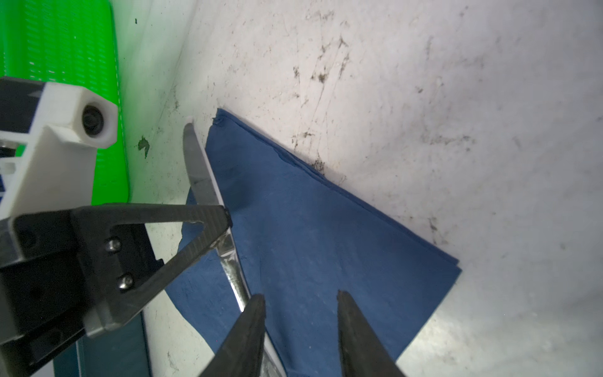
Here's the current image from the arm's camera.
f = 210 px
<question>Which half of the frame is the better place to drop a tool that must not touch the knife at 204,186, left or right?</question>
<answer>right</answer>
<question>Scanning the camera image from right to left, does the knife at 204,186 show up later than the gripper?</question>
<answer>yes</answer>
